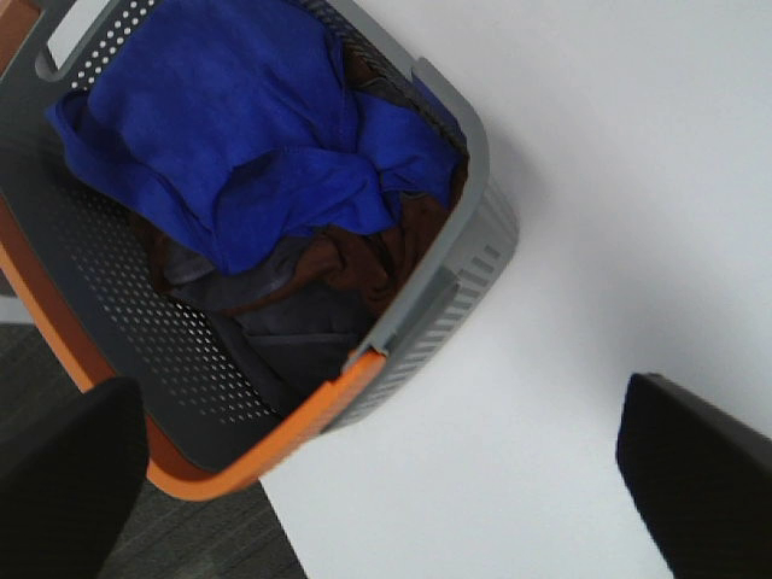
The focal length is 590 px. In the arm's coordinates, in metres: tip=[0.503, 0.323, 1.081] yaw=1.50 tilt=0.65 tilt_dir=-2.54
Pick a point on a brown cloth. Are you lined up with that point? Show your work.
Brown cloth: at (363, 258)
Going straight down, the gripper lands at: (577, 368)
Offset right in the picture ~ -0.149 m
Offset up in the picture ~ 0.079 m
Picture right, in the arm's axes = (cos(yaw), sin(yaw)) = (cos(1.50), sin(1.50)) = (0.071, 0.997)
Picture up, in the arm's axes = (-sin(yaw), cos(yaw)) = (-0.997, 0.071)
Move = offset right * picture right + offset up * picture up = -0.149 * (0.071, 0.997) + 0.079 * (-0.997, 0.071) = (-0.089, -0.143) m
New position = tip + move = (0.503, 0.323) + (-0.089, -0.143) = (0.414, 0.180) m
Length of the move = sqrt((-0.089)**2 + (-0.143)**2) = 0.168 m
Lined up (within 0.02 m)? 0.168 >= 0.02, so no
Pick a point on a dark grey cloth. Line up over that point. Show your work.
Dark grey cloth: at (291, 327)
Going straight down, the gripper lands at: (577, 368)
Offset right in the picture ~ -0.196 m
Offset up in the picture ~ 0.025 m
Picture right, in the arm's axes = (cos(yaw), sin(yaw)) = (cos(1.50), sin(1.50)) = (0.071, 0.997)
Picture up, in the arm's axes = (-sin(yaw), cos(yaw)) = (-0.997, 0.071)
Move = offset right * picture right + offset up * picture up = -0.196 * (0.071, 0.997) + 0.025 * (-0.997, 0.071) = (-0.039, -0.194) m
New position = tip + move = (0.503, 0.323) + (-0.039, -0.194) = (0.464, 0.129) m
Length of the move = sqrt((-0.039)**2 + (-0.194)**2) = 0.198 m
Lined up before the move (within 0.02 m)? 0.198 >= 0.02, so no
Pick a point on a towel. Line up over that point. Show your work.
Towel: at (230, 134)
Going straight down, the gripper lands at: (577, 368)
Offset right in the picture ~ -0.260 m
Offset up in the picture ~ 0.183 m
Picture right, in the arm's axes = (cos(yaw), sin(yaw)) = (cos(1.50), sin(1.50)) = (0.071, 0.997)
Picture up, in the arm's axes = (-sin(yaw), cos(yaw)) = (-0.997, 0.071)
Move = offset right * picture right + offset up * picture up = -0.260 * (0.071, 0.997) + 0.183 * (-0.997, 0.071) = (-0.201, -0.246) m
New position = tip + move = (0.503, 0.323) + (-0.201, -0.246) = (0.302, 0.077) m
Length of the move = sqrt((-0.201)**2 + (-0.246)**2) = 0.318 m
Lined up before the move (within 0.02 m)? 0.318 >= 0.02, so no
